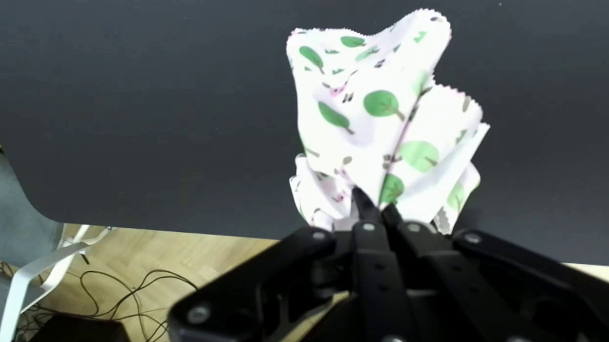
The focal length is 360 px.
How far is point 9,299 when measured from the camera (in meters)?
0.99

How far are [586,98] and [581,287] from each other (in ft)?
1.35

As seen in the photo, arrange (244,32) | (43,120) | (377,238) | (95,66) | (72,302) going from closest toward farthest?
(377,238) → (244,32) → (95,66) → (43,120) → (72,302)

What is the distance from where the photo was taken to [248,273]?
0.10 metres

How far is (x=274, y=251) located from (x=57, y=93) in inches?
22.22

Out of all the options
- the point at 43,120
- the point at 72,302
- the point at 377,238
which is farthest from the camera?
the point at 72,302

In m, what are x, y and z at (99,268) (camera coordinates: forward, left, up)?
(1.891, 1.075, -0.512)

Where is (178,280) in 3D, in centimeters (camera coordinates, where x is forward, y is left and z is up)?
(182.7, 64.3, -56.0)

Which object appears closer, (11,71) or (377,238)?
(377,238)

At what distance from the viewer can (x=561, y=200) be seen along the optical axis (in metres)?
0.47

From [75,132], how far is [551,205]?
69.3 centimetres

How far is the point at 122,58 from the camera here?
1.590 feet

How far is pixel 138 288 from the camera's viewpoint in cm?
191.5

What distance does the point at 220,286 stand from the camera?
0.312 ft

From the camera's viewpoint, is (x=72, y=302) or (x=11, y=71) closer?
(x=11, y=71)

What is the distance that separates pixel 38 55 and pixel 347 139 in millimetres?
540

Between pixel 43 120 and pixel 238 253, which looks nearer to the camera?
pixel 43 120

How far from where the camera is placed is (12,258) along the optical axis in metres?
1.16

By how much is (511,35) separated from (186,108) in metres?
0.41

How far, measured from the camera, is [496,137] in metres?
0.44

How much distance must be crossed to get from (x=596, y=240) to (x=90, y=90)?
28.79 inches

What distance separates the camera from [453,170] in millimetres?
156

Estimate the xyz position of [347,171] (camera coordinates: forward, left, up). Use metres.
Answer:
(0.161, -0.019, 0.000)
